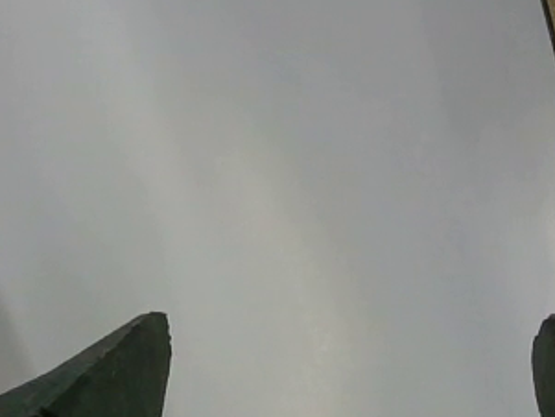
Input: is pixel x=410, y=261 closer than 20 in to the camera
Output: Yep.
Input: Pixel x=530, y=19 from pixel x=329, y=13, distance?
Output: About 2.8 in.
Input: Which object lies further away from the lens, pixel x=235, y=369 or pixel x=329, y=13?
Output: Pixel x=235, y=369.
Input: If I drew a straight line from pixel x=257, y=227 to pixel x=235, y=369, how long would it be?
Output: About 2.6 in.
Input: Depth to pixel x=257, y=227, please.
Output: About 11.7 in.
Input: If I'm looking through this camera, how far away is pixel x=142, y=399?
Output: About 5.3 in.
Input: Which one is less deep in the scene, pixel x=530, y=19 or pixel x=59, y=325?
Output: Pixel x=530, y=19.
